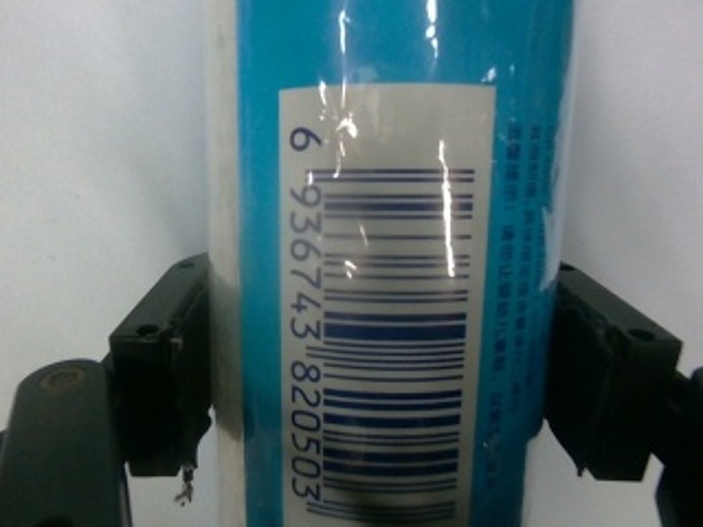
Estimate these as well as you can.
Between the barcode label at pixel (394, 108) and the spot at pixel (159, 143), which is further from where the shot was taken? the spot at pixel (159, 143)
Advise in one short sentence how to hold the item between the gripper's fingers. Grip it gently but firmly from both sides so the glossy wrapping doesn't slip.
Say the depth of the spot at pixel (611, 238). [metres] 0.134 m
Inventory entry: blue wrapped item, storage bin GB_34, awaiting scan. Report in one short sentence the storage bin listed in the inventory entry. The storage bin listed is GB_34.
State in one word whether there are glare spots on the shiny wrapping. Yes
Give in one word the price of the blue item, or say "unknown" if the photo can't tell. Unknown
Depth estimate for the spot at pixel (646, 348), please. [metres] 0.068 m
